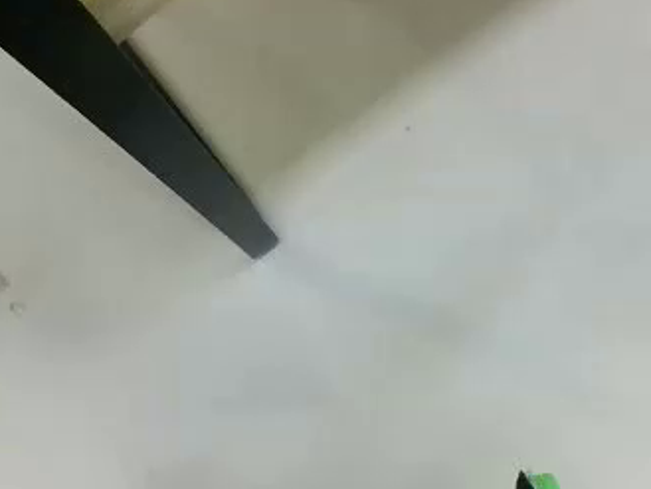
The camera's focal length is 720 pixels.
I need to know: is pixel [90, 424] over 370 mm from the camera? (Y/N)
N
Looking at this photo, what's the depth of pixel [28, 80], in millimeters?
266 mm
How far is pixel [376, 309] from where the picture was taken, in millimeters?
240 mm
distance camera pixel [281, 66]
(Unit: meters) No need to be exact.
0.26 m
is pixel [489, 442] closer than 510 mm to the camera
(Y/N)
Y
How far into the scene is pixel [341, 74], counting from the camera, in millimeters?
257 mm
